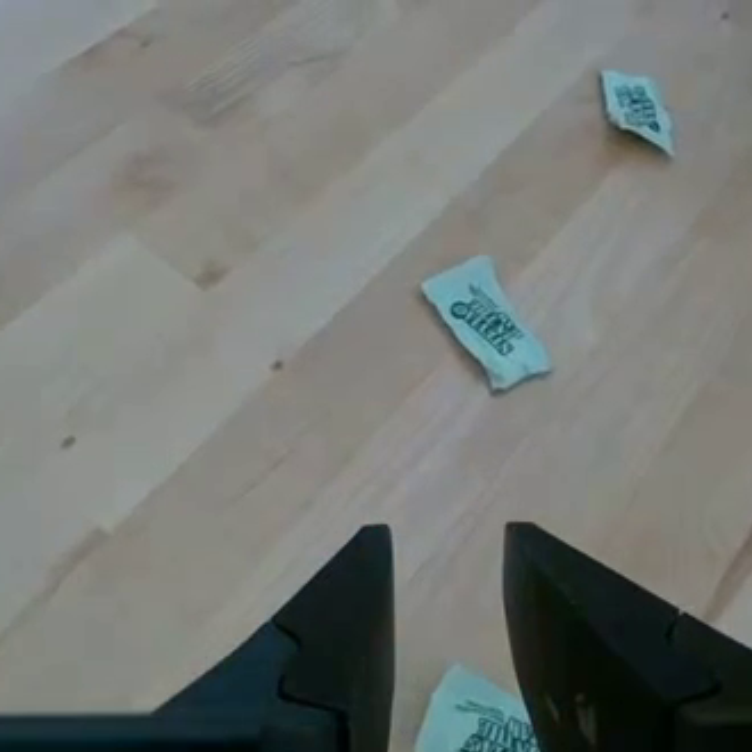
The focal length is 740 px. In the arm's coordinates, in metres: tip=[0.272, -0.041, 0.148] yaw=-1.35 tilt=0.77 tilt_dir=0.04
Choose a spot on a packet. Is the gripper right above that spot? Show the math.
Packet: at (486, 730)
Going straight down, the gripper lands at: (328, 656)
Offset right in the picture ≈ 0.055 m
Offset up in the picture ≈ -0.025 m
Picture right, in the arm's axes = (cos(yaw), sin(yaw)) = (cos(-1.35), sin(-1.35)) = (0.219, -0.976)
Picture up, in the arm's axes = (-sin(yaw), cos(yaw)) = (0.976, 0.219)
Move = offset right × picture right + offset up × picture up = 0.055 × (0.219, -0.976) + (-0.025) × (0.976, 0.219) = (-0.012, -0.059) m
New position = tip + move = (0.272, -0.041) + (-0.012, -0.059) = (0.260, -0.100) m
Length of the move = √((-0.012)² + (-0.059)²) = 0.060 m
Lined up (within 0.02 m)? 0.060 ≥ 0.02, so no
